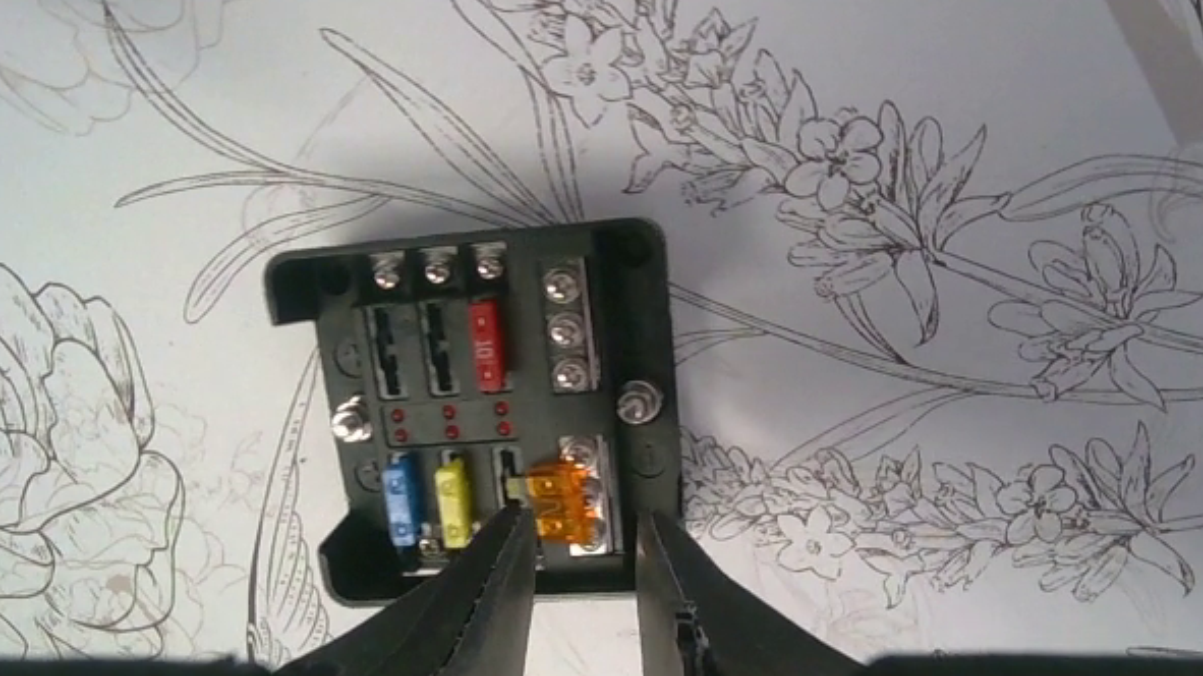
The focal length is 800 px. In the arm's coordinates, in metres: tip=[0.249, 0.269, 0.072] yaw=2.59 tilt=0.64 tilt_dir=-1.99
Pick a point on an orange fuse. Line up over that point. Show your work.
Orange fuse: pixel (570, 501)
Going straight down, the gripper lands at: (588, 469)
Offset right in the picture ≈ -0.004 m
Offset up in the picture ≈ -0.008 m
Picture right, in the arm's axes = (cos(yaw), sin(yaw)) = (cos(2.59), sin(2.59)) = (-0.852, 0.524)
Picture up, in the arm's axes = (-sin(yaw), cos(yaw)) = (-0.524, -0.852)
Move = offset right × picture right + offset up × picture up = -0.004 × (-0.852, 0.524) + (-0.008) × (-0.524, -0.852) = (0.008, 0.005) m
Goal = tip + move = (0.249, 0.269) + (0.008, 0.005) = (0.257, 0.274) m
Length of the move = √(0.008² + 0.005²) = 0.009 m
Already lined up (within 0.02 m)? 0.009 < 0.02, so yes
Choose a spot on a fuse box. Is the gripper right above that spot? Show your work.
Fuse box: pixel (477, 406)
Going straight down, the gripper lands at: (588, 469)
Offset right in the picture ≈ -0.026 m
Offset up in the picture ≈ 0.014 m
Picture right, in the arm's axes = (cos(yaw), sin(yaw)) = (cos(2.59), sin(2.59)) = (-0.852, 0.524)
Picture up, in the arm's axes = (-sin(yaw), cos(yaw)) = (-0.524, -0.852)
Move = offset right × picture right + offset up × picture up = -0.026 × (-0.852, 0.524) + 0.014 × (-0.524, -0.852) = (0.015, -0.026) m
Goal = tip + move = (0.249, 0.269) + (0.015, -0.026) = (0.264, 0.243) m
Length of the move = √(0.015² + (-0.026)²) = 0.030 m
Lined up (within 0.02 m)? 0.030 ≥ 0.02, so no
